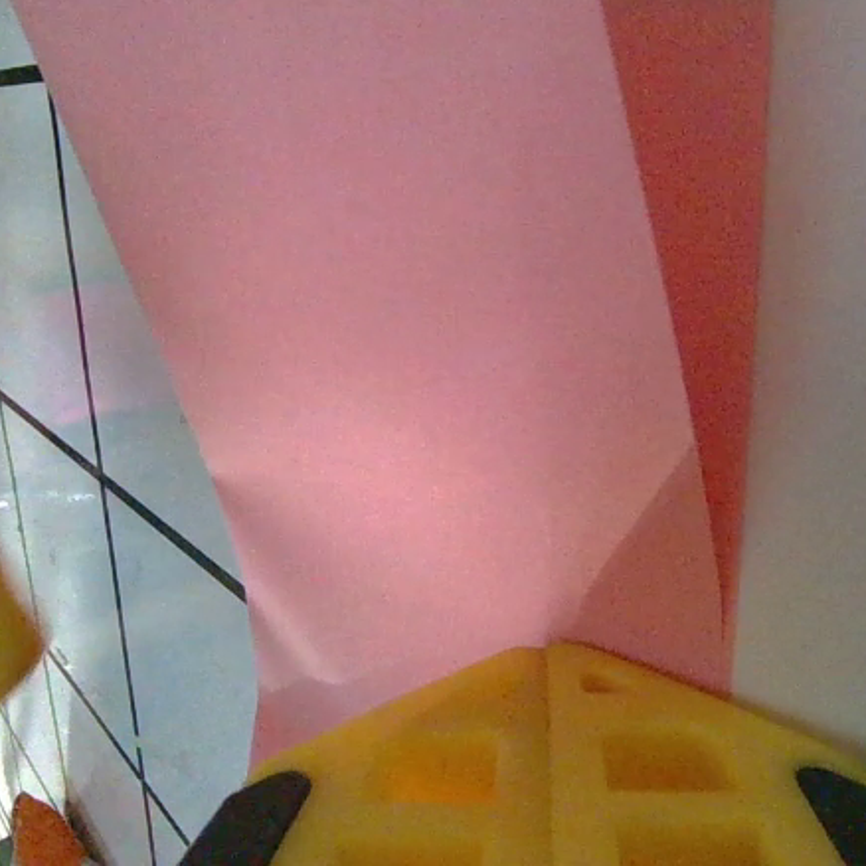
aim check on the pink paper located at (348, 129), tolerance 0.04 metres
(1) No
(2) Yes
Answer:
1
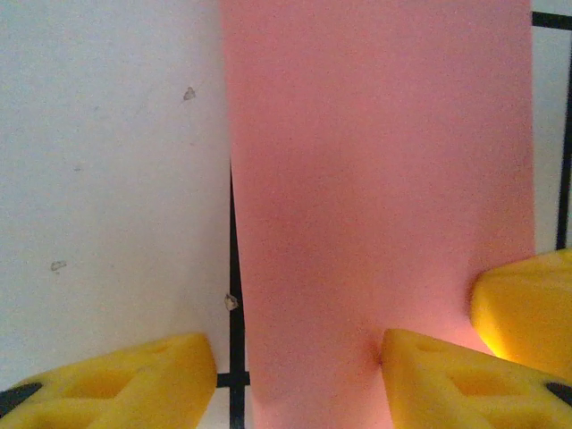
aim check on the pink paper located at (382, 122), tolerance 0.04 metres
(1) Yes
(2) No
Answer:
2
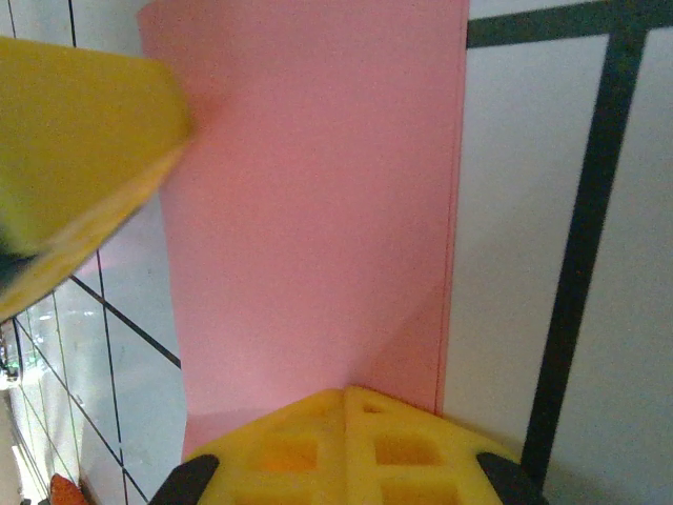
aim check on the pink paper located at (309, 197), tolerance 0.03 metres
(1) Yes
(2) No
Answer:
2
